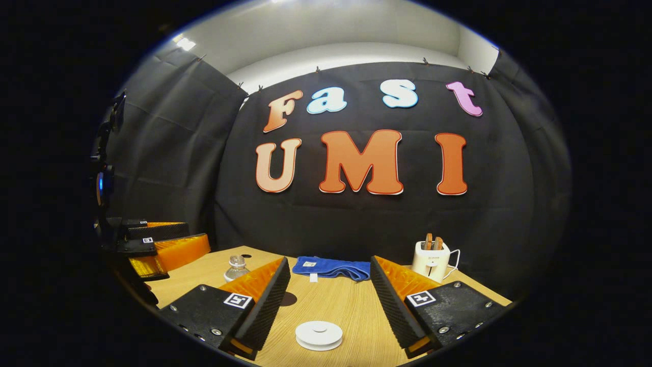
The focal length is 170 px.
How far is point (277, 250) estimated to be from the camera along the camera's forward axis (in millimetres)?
754

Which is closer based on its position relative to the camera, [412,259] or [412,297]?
[412,297]

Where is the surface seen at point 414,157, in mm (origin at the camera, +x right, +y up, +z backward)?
(351, 138, -578)

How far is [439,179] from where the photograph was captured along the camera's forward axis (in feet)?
1.744

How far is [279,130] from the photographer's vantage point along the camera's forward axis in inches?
33.49

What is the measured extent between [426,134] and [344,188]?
45.2cm

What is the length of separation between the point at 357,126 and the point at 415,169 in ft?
1.122

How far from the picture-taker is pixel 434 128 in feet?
1.814

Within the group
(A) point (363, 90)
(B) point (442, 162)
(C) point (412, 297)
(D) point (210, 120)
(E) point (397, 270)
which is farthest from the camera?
(D) point (210, 120)

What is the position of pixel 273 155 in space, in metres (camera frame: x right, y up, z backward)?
(-0.287, 0.198, -0.820)

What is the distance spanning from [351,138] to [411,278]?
2.242 ft

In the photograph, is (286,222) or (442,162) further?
(286,222)

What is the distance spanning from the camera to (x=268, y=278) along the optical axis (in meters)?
0.102

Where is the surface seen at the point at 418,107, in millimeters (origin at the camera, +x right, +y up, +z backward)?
(434, 436, -593)

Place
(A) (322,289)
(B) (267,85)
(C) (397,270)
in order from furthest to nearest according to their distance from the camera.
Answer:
(B) (267,85)
(A) (322,289)
(C) (397,270)

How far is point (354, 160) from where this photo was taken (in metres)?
0.671

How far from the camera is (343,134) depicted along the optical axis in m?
0.704

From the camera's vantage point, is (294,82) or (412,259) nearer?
(412,259)

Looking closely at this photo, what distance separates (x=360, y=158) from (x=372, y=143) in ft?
0.297

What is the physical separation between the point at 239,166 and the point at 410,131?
3.174 feet

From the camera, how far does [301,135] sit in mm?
785

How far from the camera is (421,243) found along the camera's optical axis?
0.527 m

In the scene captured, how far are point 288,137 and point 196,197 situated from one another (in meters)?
0.708
